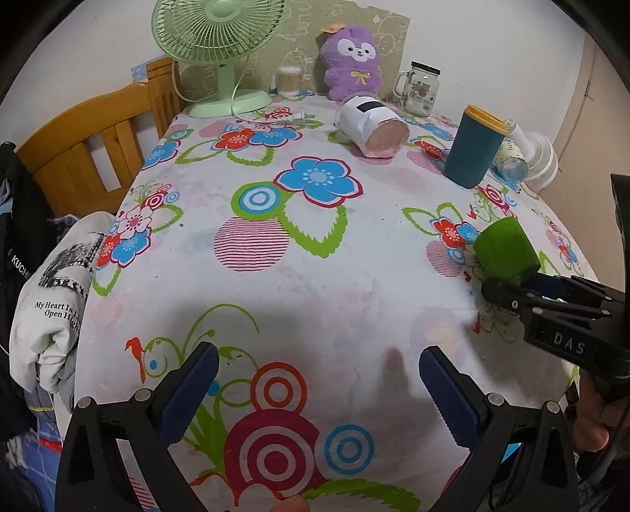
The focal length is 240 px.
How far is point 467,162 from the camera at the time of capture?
0.777ft

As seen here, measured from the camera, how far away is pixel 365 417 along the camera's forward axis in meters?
0.11

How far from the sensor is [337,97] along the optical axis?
17.05 inches

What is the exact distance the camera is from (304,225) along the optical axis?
0.19 m

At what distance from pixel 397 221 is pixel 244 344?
16.0 centimetres

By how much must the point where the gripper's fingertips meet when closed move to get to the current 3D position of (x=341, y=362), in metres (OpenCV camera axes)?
(0.014, 0.014, -0.001)

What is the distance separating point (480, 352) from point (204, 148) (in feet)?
1.22

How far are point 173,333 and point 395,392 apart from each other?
0.445ft

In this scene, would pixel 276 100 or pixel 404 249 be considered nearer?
pixel 404 249

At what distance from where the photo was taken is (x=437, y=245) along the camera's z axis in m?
0.19

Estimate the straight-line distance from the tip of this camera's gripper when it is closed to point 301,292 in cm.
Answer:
3.4

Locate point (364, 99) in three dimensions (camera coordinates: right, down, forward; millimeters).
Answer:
(58, -216, 239)

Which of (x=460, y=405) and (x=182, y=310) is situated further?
(x=182, y=310)

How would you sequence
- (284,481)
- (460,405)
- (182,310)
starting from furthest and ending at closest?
(182,310), (284,481), (460,405)

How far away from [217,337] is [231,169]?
18.7cm

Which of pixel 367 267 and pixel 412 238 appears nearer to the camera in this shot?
pixel 367 267

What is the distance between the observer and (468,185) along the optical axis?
26.0 centimetres

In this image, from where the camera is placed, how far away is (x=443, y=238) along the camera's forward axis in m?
0.20

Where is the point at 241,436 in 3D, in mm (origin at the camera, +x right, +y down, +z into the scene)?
(-38, 83, 99)

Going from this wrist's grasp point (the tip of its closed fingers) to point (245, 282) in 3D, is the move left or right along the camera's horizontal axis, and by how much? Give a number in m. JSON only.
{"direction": "left", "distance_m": 0.047}

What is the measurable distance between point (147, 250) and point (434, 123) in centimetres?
61.9

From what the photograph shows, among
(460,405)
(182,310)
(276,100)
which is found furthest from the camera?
(276,100)

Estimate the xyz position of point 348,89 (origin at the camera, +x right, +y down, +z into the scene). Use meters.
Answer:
(0.068, -0.406, 0.414)

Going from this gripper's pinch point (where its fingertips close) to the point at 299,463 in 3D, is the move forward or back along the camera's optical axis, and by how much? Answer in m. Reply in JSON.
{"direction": "back", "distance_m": 0.036}

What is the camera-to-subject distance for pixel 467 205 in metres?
0.24

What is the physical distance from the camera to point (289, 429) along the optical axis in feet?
0.34

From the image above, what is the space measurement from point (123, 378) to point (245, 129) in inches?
13.43
